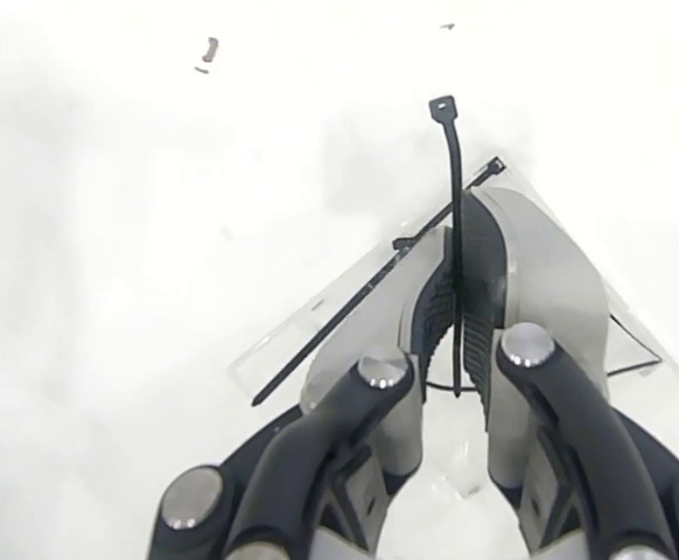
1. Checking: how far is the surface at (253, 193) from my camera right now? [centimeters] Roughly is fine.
Close to 18 centimeters.
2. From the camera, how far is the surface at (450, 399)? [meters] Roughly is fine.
Roughly 0.18 meters from the viewpoint.
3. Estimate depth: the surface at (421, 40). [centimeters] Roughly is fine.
The camera is 15 centimeters from the surface at (421, 40).
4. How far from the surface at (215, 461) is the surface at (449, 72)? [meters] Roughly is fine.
Roughly 0.16 meters.
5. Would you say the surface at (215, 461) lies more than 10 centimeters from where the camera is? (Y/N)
Y
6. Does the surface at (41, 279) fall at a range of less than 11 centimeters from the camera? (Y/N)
N
